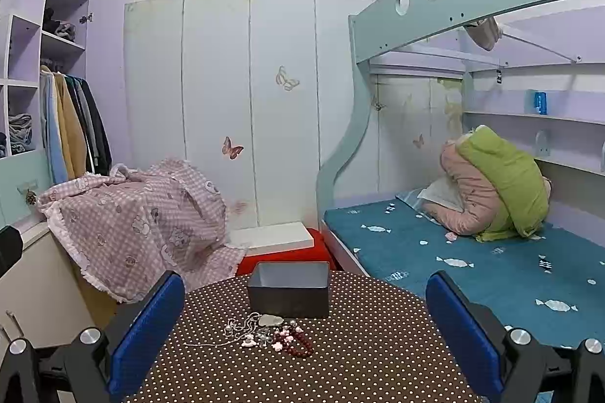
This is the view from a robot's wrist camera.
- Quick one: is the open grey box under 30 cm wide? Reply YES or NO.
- YES
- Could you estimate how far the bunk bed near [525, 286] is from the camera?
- 87.7 cm
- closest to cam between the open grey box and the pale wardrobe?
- the open grey box
